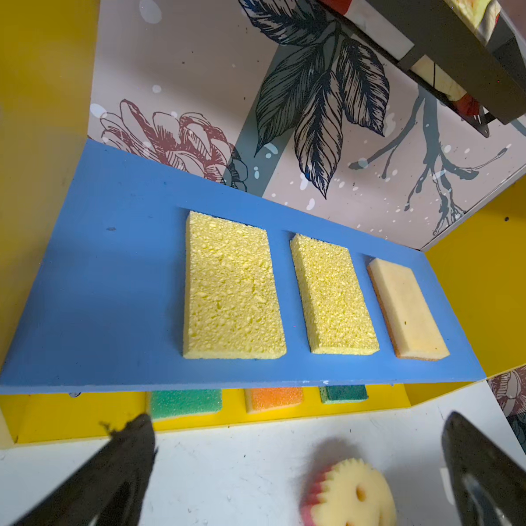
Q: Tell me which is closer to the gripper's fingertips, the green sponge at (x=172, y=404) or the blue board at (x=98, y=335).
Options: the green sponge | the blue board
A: the blue board
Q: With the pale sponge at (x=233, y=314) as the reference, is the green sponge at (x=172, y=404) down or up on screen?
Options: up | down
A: down
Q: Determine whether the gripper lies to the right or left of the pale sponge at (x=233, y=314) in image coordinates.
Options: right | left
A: right
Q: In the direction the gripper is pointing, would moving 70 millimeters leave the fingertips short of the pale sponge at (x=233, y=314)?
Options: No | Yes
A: Yes
